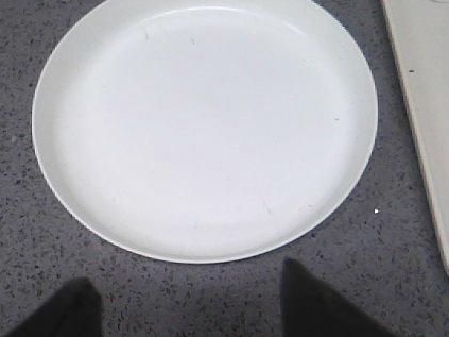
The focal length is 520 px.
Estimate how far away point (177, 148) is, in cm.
29.1
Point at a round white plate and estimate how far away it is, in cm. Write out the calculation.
Pixel: (205, 105)
Endpoints: (33, 117), (376, 117)
Span in the image = 376 - 33 = 343 px
Physical span ≈ 18.3 cm
Distance from the camera = focal length * physical span / span in the image = 520 * 18.3 / 343 = 27.7 cm
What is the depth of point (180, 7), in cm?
33.1
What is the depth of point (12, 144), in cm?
30.4
